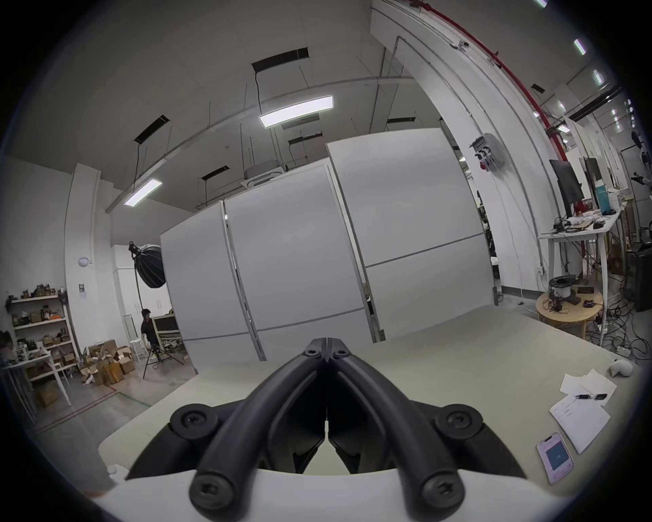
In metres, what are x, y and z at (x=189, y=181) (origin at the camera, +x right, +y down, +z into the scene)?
(-5.241, -3.092, 5.849)

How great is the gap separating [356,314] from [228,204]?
145.8cm

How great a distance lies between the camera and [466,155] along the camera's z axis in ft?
5.835

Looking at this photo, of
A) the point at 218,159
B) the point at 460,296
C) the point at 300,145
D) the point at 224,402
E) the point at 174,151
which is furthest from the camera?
the point at 300,145

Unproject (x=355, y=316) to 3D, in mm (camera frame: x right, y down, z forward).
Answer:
(228, 431, 1453)

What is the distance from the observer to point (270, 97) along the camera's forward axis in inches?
136.23

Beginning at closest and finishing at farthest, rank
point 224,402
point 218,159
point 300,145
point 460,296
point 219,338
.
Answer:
point 224,402 < point 460,296 < point 219,338 < point 218,159 < point 300,145

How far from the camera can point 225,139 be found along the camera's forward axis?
4.662m

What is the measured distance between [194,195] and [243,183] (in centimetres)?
469.3

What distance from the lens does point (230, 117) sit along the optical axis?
113.75 inches

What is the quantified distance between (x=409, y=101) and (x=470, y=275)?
265.20 inches

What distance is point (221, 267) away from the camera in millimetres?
1558

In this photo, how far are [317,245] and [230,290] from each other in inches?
33.85

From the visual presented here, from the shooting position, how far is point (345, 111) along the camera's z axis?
5.024 m

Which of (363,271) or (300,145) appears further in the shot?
(300,145)

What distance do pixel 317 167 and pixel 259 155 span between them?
19.806 ft

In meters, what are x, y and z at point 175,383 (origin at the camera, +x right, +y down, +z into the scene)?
(-1.950, 1.586, 1.660)

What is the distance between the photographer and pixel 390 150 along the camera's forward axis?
1.433 metres

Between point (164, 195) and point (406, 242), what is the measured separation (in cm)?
881.7

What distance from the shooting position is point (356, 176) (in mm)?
1459

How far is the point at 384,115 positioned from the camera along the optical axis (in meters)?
4.716

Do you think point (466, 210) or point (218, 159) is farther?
point (218, 159)

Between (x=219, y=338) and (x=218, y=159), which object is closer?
(x=219, y=338)
